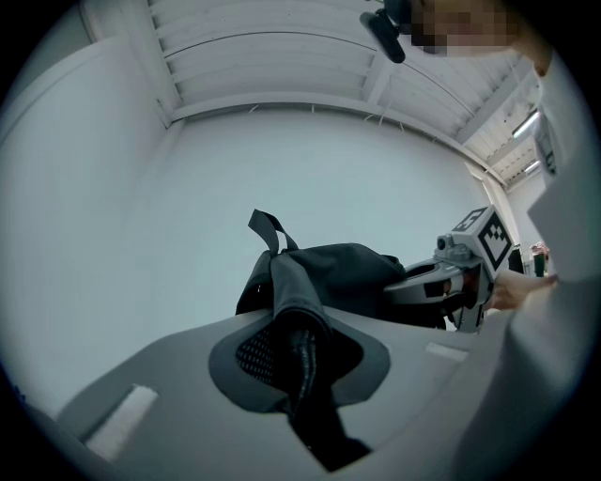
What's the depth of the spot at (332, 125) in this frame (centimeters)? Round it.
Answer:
111 cm.
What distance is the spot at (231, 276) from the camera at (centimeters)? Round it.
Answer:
64 cm.
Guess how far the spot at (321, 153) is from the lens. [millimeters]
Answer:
955 mm.
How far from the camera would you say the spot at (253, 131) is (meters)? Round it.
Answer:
0.97 m.
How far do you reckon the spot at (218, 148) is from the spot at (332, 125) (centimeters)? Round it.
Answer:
103 cm.
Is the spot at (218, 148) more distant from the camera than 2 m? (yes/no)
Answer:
No.
